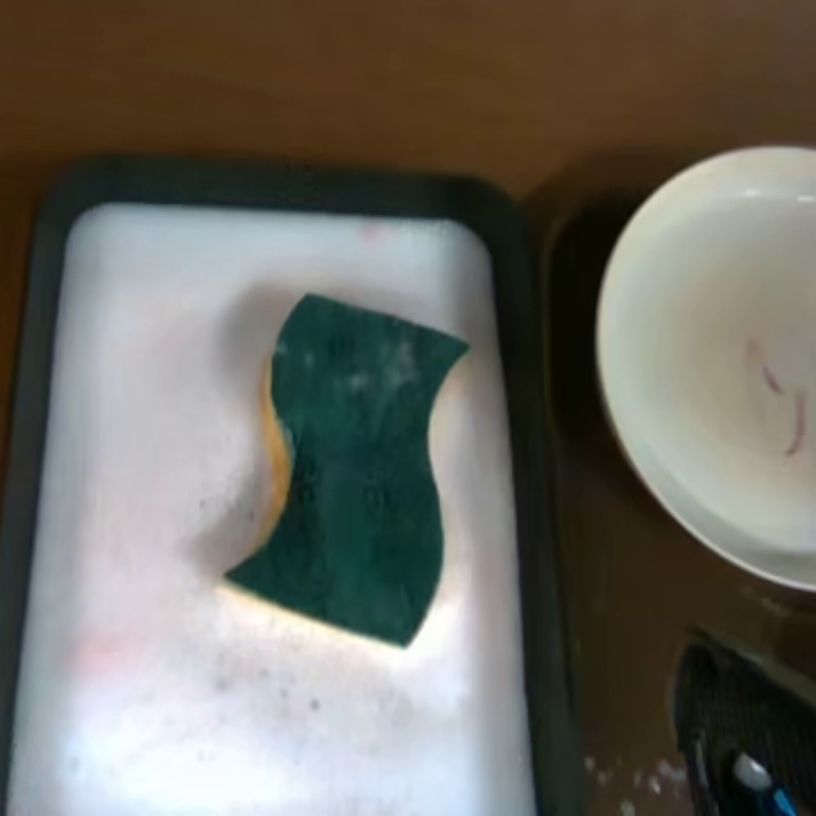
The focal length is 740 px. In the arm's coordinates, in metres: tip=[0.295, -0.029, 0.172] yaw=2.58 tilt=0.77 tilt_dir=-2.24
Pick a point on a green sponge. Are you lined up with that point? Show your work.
Green sponge: pixel (343, 565)
Spot straight below the gripper: (274, 654)
Offset right in the image ≈ 0.022 m
Offset up in the image ≈ 0.029 m
Image right, in the arm's axes = (cos(yaw), sin(yaw)) = (cos(2.58), sin(2.58)) = (-0.846, 0.533)
Image up, in the arm's axes = (-sin(yaw), cos(yaw)) = (-0.533, -0.846)
Move = offset right * image right + offset up * image up = 0.022 * (-0.846, 0.533) + 0.029 * (-0.533, -0.846) = (-0.034, -0.013) m
Goal = tip + move = (0.295, -0.029) + (-0.034, -0.013) = (0.261, -0.042) m
Length of the move = sqrt((-0.034)^2 + (-0.013)^2) = 0.036 m
Lined up (within 0.02 m)? 0.036 >= 0.02, so no
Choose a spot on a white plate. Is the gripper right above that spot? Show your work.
White plate: pixel (812, 375)
Spot straight below the gripper: (274, 654)
Offset right in the image ≈ 0.229 m
Offset up in the image ≈ 0.115 m
Image right, in the arm's axes = (cos(yaw), sin(yaw)) = (cos(2.58), sin(2.58)) = (-0.846, 0.533)
Image up, in the arm's axes = (-sin(yaw), cos(yaw)) = (-0.533, -0.846)
Move = offset right * image right + offset up * image up = 0.229 * (-0.846, 0.533) + 0.115 * (-0.533, -0.846) = (-0.255, 0.025) m
Goal = tip + move = (0.295, -0.029) + (-0.255, 0.025) = (0.040, -0.004) m
Length of the move = sqrt((-0.255)^2 + 0.025^2) = 0.256 m
Lined up (within 0.02 m)? 0.256 >= 0.02, so no
